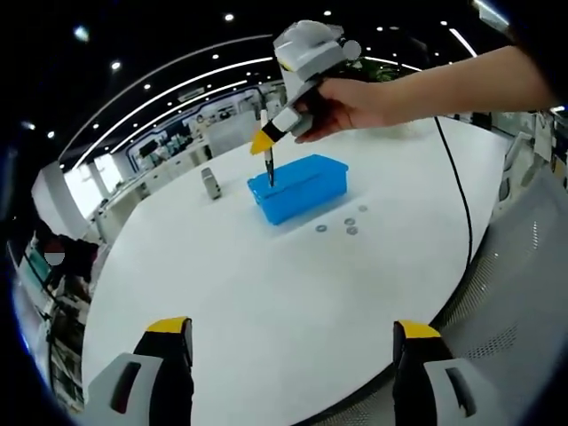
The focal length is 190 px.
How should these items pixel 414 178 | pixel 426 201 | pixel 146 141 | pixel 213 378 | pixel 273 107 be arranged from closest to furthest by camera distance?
pixel 213 378
pixel 426 201
pixel 414 178
pixel 273 107
pixel 146 141

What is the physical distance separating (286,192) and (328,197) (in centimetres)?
8.7

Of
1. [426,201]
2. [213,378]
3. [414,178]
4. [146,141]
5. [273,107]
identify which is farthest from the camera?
[146,141]

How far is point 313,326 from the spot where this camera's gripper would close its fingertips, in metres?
0.07

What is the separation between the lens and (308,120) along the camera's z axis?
0.20 m

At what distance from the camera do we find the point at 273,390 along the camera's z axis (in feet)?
0.41

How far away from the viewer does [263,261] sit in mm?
258

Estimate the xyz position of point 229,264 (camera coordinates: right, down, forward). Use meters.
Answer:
(-0.098, 0.052, 0.269)

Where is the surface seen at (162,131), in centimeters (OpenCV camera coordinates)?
(-375.5, -282.2, 381.3)

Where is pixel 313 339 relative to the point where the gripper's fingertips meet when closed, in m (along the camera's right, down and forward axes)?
(0.015, 0.048, 0.045)

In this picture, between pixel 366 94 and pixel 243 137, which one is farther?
pixel 243 137

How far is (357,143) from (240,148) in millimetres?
647

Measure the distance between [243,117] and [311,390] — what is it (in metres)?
1.92

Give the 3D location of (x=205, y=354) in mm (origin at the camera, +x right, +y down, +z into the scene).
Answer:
(-102, 143, 163)

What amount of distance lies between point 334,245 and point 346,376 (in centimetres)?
16.6

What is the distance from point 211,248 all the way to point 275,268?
0.14 meters

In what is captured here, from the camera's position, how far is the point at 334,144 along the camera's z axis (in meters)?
0.61

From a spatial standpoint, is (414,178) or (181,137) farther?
(181,137)

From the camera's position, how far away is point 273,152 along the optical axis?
0.69 m

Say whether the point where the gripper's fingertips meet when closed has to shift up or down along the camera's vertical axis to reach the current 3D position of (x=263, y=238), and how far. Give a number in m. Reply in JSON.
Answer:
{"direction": "up", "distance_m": 0.046}

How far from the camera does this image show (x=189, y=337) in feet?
0.27

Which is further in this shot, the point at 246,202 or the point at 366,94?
the point at 246,202

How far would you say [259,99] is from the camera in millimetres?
4513

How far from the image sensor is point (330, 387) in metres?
0.12

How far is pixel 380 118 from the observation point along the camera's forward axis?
164 millimetres

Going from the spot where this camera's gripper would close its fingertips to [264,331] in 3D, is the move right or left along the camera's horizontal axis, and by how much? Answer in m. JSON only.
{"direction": "left", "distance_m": 0.036}
